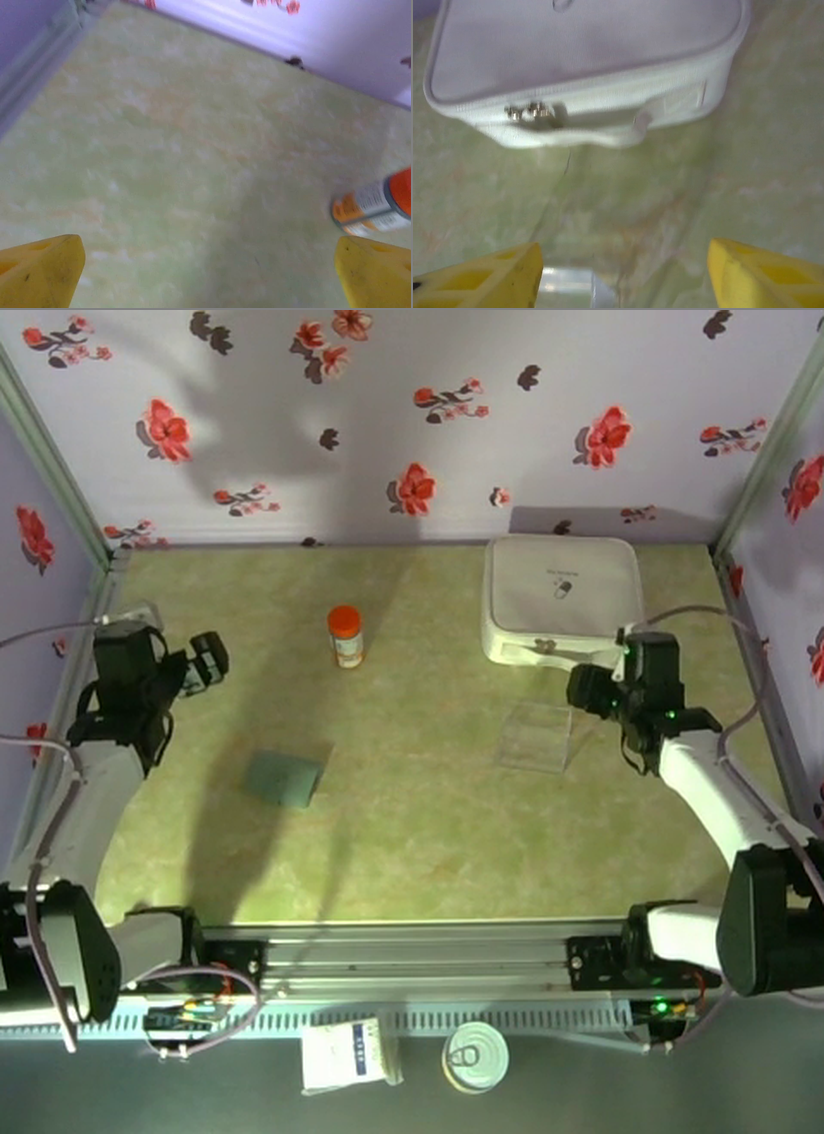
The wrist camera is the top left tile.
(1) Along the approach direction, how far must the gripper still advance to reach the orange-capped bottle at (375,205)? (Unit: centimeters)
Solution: Approximately 14.1 centimeters
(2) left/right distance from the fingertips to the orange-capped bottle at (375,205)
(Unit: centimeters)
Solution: 17.9 centimeters to the right
